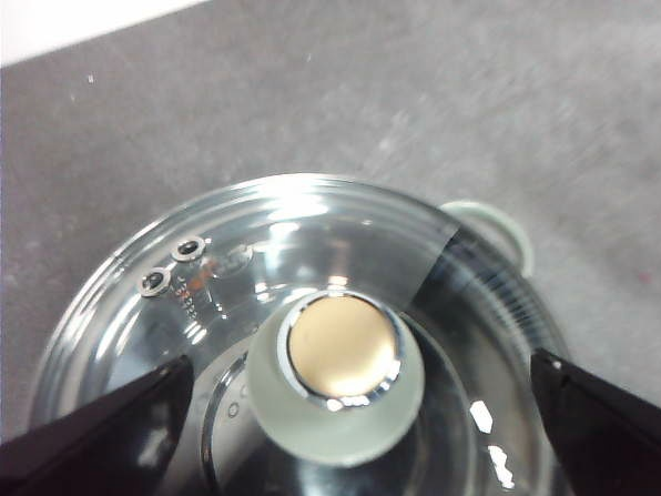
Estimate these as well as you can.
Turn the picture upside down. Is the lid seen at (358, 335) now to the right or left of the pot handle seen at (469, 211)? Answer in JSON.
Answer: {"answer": "right"}
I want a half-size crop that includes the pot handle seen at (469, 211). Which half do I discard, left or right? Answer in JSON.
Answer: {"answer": "left"}
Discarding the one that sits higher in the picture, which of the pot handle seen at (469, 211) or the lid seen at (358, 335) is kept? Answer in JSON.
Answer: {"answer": "the lid"}
